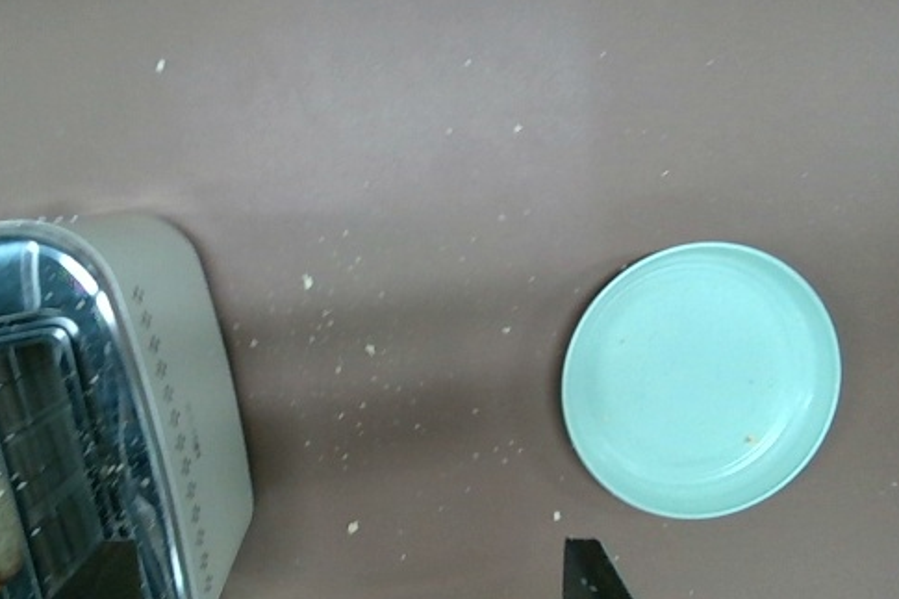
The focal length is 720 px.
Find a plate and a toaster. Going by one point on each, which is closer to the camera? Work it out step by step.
Plate: at (703, 362), depth ≈ 51.9 cm
Toaster: at (78, 325), depth ≈ 32.5 cm
Depths: 32.5 < 51.9
Answer: toaster
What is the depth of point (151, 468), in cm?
33.9
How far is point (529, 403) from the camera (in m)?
0.525
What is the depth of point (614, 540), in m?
0.540
